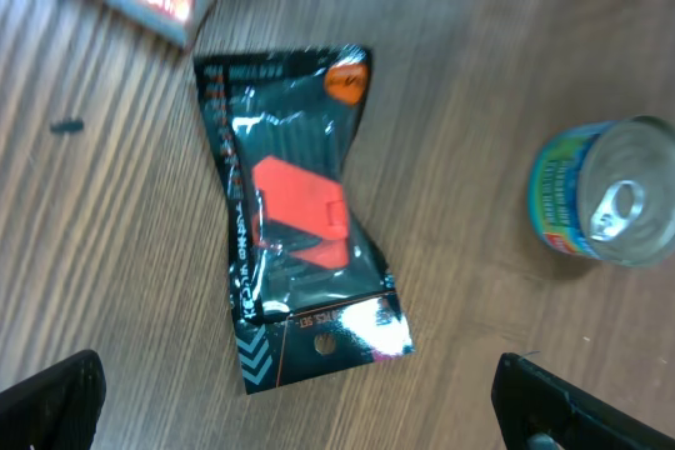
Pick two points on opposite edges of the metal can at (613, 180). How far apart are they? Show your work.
Real span: about 6.9 cm
Opposite edges: (613, 121), (613, 261)
Apparent span = 261 - 121 = 140 px
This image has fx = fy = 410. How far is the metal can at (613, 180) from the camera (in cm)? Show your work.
Distance = focal length * real span / apparent span = 410 * 6.9 / 140 = 20.2 cm
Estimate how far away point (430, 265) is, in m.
0.213
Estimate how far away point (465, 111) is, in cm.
21.0
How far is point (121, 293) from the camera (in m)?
0.177
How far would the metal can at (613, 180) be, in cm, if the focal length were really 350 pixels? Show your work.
Distance = focal length * real span / apparent span = 350 * 6.9 / 140 = 17.2 cm
